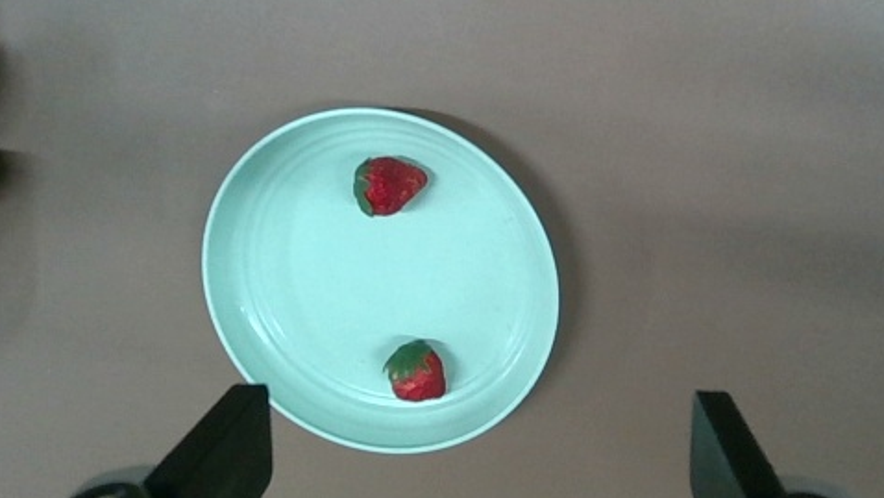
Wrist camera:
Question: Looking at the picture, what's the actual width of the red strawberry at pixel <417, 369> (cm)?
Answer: 2.9 cm

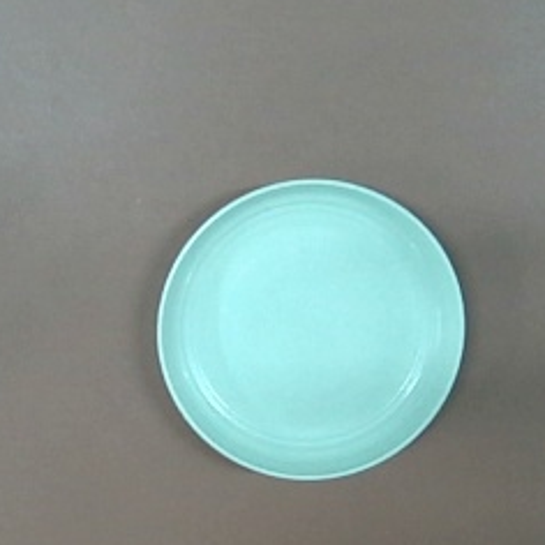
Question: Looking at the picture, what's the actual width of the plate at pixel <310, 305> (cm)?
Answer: 20.0 cm

